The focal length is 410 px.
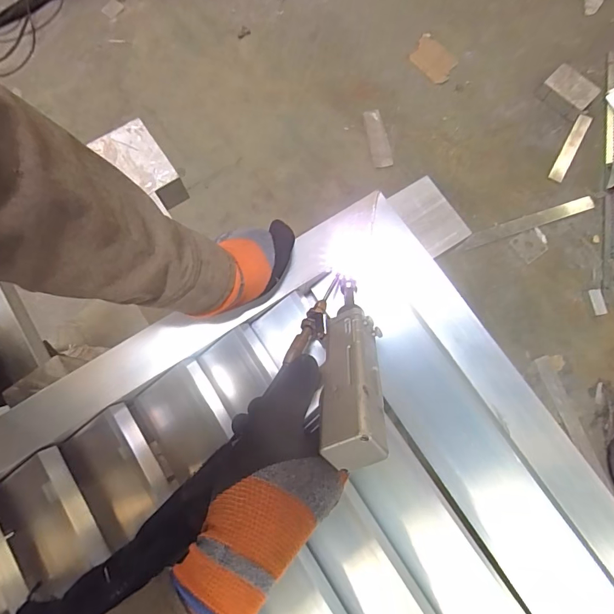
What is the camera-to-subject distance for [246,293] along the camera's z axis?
0.41 m

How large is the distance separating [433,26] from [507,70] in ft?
1.02

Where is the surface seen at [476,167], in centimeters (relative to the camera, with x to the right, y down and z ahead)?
(58.3, -48.0, 140.0)

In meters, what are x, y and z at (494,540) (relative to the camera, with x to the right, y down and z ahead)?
(0.193, 0.240, 0.418)

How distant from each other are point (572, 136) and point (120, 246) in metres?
1.63

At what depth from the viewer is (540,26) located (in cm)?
151.9

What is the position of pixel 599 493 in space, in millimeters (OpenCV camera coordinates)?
(301, 191, 418)

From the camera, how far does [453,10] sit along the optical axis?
1491mm

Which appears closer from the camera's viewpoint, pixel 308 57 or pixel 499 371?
pixel 499 371

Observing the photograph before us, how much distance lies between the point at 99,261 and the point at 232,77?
4.792 feet

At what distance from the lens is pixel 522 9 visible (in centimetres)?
154.5

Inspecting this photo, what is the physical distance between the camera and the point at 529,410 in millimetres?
431

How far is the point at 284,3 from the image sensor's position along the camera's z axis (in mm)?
1538

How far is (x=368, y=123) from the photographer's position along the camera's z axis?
1421 mm

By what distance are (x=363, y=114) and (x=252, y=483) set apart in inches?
56.45

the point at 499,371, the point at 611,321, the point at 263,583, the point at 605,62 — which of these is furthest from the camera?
the point at 605,62

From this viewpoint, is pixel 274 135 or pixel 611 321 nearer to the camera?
pixel 611 321

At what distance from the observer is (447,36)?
1474mm

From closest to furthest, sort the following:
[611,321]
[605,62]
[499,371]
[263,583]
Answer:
[263,583]
[499,371]
[611,321]
[605,62]

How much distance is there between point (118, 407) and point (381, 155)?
1.24 meters

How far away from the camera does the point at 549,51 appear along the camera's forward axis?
4.851ft

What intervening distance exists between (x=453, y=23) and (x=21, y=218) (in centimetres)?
173.3
